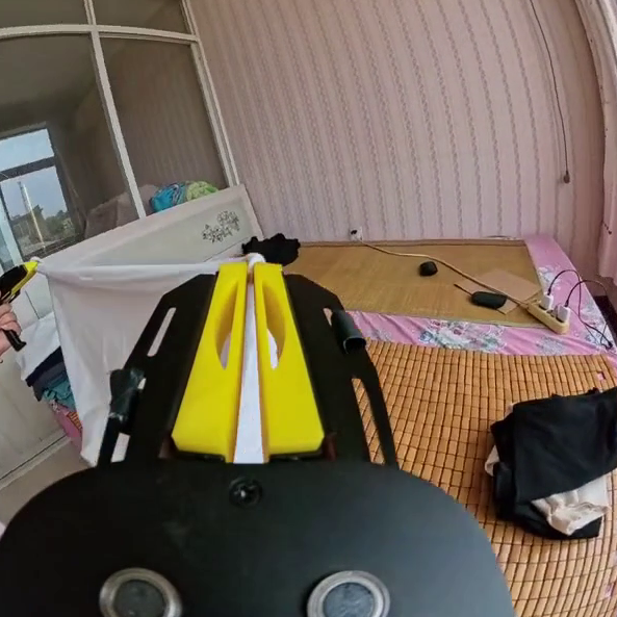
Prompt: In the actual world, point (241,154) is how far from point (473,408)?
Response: 7.7 feet.

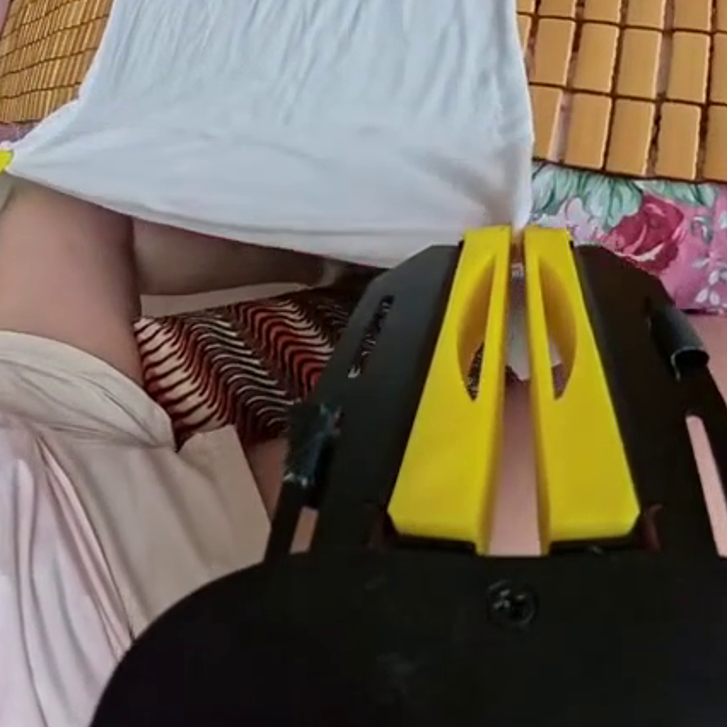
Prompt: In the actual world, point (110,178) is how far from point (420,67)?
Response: 1.2 feet.

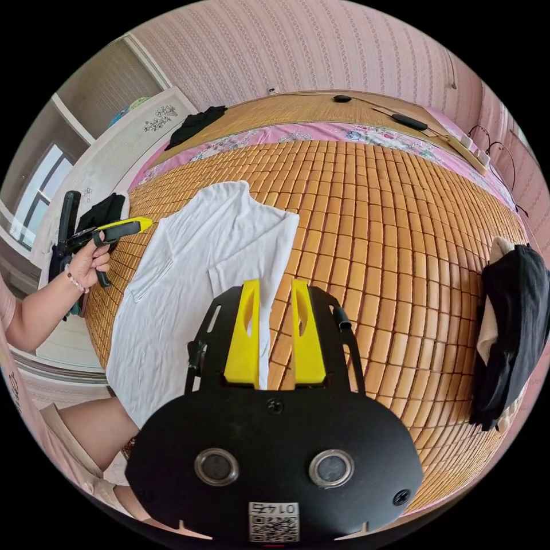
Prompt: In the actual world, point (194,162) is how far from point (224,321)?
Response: 2.3 feet.

